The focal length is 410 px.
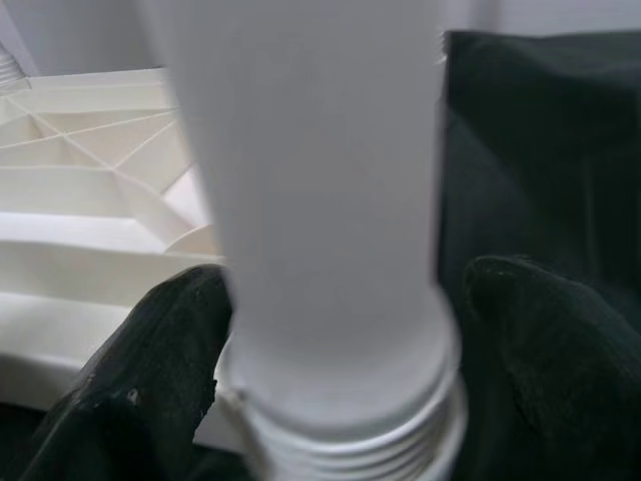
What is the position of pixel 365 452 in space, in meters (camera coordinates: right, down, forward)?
(0.008, 0.039, 0.072)

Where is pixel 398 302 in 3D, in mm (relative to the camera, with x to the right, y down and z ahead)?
(14, 12, 73)

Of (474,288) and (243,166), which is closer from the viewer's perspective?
(243,166)

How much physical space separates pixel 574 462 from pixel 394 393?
1.14 inches

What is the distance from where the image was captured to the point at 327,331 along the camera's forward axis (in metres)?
0.070

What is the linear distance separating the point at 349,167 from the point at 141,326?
0.139 feet

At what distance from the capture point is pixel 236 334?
0.080 m

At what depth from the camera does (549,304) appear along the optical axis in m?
0.071

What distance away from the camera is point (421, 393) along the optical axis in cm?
7.7

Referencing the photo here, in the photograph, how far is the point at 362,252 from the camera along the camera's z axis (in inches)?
2.52

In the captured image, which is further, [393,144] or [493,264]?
[493,264]

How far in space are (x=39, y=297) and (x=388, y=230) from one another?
17.0cm

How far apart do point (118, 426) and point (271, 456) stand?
35 mm

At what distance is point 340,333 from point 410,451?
2.8 centimetres

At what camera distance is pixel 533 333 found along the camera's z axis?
0.239 feet

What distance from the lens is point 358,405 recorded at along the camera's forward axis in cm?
7.2

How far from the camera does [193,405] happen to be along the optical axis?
7.0 centimetres

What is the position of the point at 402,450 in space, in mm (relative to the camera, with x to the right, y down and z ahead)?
(15, 40, 75)

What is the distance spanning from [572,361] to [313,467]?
4.9 centimetres

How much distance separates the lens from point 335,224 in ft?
0.201
